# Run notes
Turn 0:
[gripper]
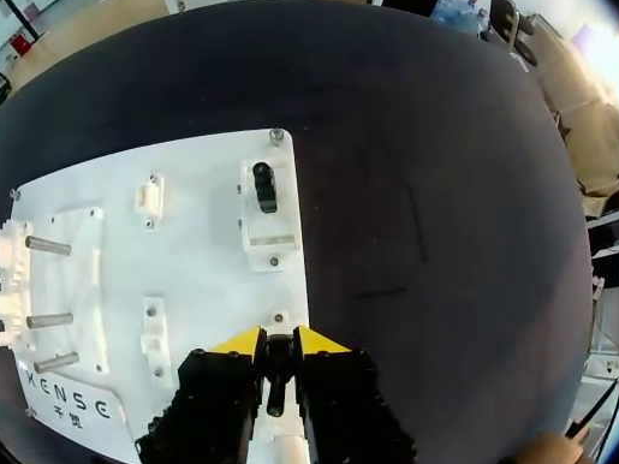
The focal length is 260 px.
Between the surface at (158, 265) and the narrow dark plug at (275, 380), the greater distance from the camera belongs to the surface at (158, 265).
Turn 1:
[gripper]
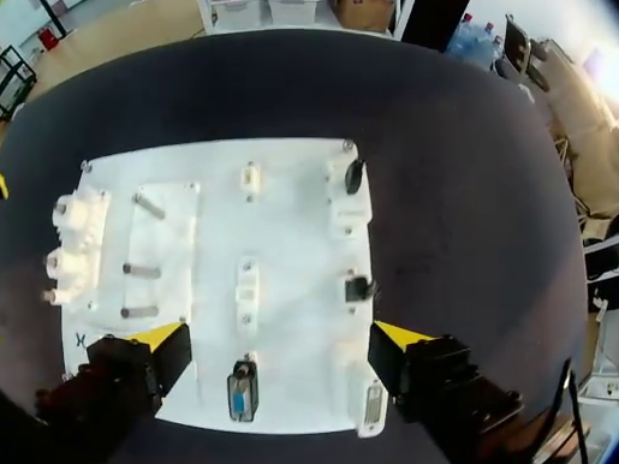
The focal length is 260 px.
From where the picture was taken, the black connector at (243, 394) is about 12 cm away.
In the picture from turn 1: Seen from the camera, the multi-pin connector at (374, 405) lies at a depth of 11 cm.
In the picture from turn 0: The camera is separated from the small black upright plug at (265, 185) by 10 cm.
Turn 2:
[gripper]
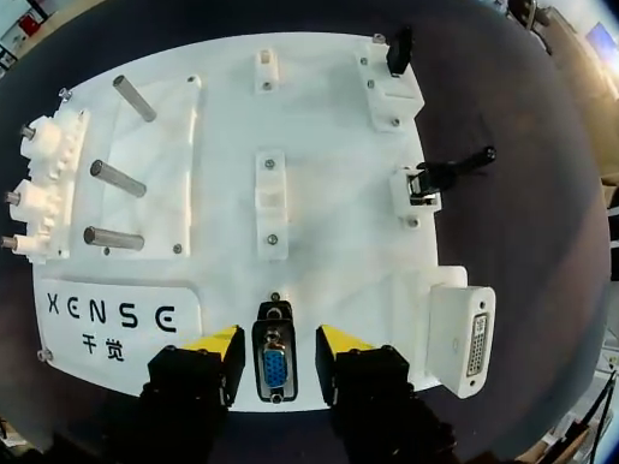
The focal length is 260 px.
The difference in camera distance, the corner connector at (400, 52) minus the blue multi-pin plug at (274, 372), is 3 cm.
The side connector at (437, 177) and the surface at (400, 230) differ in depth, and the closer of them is the side connector at (437, 177).
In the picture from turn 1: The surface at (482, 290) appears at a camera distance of 20 cm.
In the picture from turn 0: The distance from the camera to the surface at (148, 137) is 16 cm.
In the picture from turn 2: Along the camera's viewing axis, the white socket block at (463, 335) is 8 cm out.
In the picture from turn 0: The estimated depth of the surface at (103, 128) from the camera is 15 cm.
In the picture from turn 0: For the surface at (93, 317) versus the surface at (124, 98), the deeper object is the surface at (124, 98).
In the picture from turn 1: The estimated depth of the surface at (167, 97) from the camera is 23 cm.
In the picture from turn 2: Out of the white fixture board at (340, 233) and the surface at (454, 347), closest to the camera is the surface at (454, 347).
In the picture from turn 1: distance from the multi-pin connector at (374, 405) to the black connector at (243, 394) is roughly 8 cm
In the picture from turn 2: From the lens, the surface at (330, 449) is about 12 cm away.
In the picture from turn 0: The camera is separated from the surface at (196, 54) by 18 cm.
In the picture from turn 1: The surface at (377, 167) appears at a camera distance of 22 cm.
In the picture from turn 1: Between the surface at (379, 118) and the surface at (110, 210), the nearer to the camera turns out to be the surface at (110, 210).
